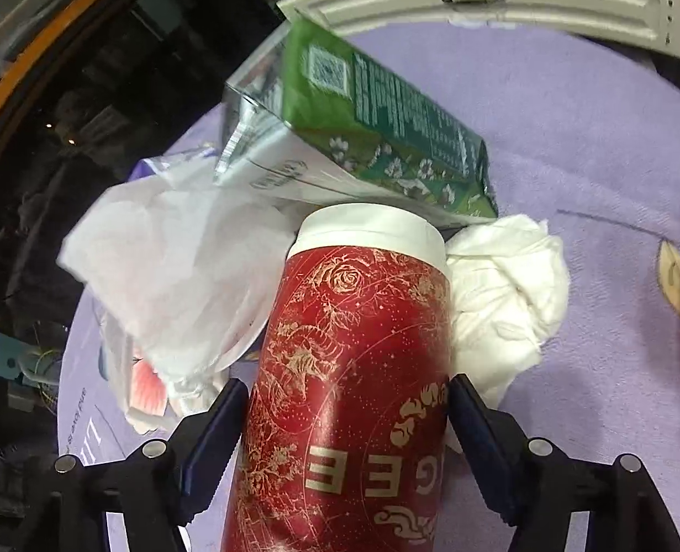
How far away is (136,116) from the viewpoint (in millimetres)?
1116

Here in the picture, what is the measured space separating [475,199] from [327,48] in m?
0.086

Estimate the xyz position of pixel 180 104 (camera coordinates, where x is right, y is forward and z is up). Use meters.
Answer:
(-0.645, 1.137, 0.699)

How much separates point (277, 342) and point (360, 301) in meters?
0.028

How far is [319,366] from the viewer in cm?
8.8

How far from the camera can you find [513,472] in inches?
2.38

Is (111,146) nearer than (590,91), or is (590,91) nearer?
(590,91)

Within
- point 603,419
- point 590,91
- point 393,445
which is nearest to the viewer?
point 393,445

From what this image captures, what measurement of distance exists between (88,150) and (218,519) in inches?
84.83

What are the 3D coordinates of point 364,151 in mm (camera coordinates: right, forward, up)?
(7, 95, 37)

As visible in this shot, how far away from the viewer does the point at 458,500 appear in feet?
0.381

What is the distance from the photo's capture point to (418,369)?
9.2cm

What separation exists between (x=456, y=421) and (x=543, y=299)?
0.198ft

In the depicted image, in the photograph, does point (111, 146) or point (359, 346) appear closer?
point (359, 346)

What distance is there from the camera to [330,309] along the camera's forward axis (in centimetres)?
9.6

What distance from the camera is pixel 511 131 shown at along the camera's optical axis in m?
0.174

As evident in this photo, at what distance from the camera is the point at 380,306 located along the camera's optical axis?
96mm

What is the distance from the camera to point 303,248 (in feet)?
0.369

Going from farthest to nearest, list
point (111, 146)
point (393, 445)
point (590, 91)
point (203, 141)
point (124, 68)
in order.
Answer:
point (111, 146)
point (124, 68)
point (203, 141)
point (590, 91)
point (393, 445)

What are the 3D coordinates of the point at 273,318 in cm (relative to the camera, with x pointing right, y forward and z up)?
(-2.2, 10.8, -1.4)

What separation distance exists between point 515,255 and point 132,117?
1.566 meters

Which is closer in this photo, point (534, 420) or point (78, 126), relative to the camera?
point (534, 420)

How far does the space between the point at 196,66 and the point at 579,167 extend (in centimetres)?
141.1
